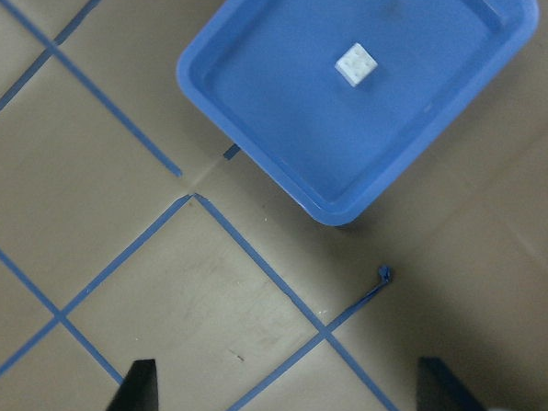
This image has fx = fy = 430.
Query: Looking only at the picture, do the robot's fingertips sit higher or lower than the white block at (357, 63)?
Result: In the picture, the robot's fingertips appear lower than the white block at (357, 63).
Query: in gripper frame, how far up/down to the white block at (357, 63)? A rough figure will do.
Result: The up/down offset of the white block at (357, 63) from the tool axis, in the gripper's own frame, is 18 cm up.
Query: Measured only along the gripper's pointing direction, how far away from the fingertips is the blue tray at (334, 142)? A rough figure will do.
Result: 32 cm ahead.
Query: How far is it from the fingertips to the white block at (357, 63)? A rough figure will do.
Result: The fingertips are 38 cm from the white block at (357, 63).
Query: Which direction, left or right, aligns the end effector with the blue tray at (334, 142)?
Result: Easy: right.
